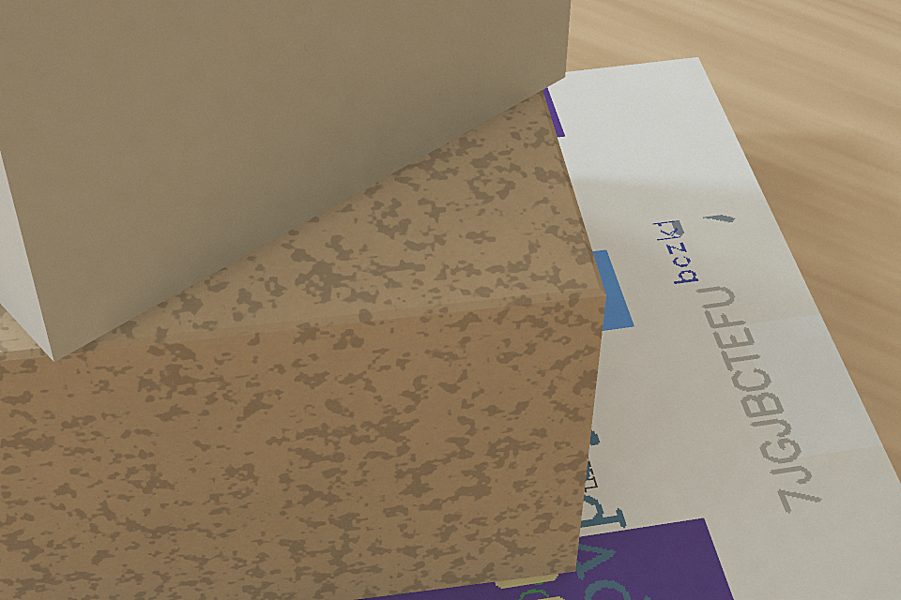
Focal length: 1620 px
Which is farther from the spot the photo was taken from, the surface at (625, 327) or the surface at (587, 237)?
the surface at (625, 327)

Judge whether the surface at (359, 333) lies more than 100 mm away from the camera. True or false?
true

Tell me the distance from the camera to the surface at (842, 257). No need to be exact.
331 mm

In this photo, does the surface at (99, 399) lie less than 120 mm from the point the shot was taken from? True or false?
false

